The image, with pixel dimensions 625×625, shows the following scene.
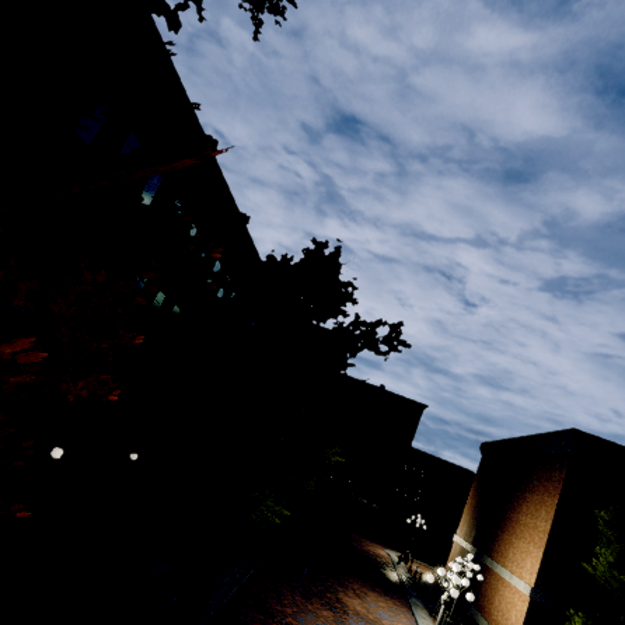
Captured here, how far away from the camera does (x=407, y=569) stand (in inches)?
1200

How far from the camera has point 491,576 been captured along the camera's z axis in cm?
2264

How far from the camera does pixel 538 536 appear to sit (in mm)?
19456

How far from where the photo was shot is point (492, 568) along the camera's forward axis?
22626 millimetres

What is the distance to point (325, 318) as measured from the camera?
12.0 metres

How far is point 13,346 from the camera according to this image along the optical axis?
2557 mm

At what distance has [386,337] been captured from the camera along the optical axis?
1273 centimetres

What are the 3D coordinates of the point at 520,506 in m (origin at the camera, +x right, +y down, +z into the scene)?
(10.59, 10.09, 22.64)

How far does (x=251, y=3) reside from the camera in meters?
5.87

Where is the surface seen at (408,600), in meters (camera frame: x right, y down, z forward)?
(4.96, 15.12, 22.30)

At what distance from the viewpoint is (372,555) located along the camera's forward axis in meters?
30.9
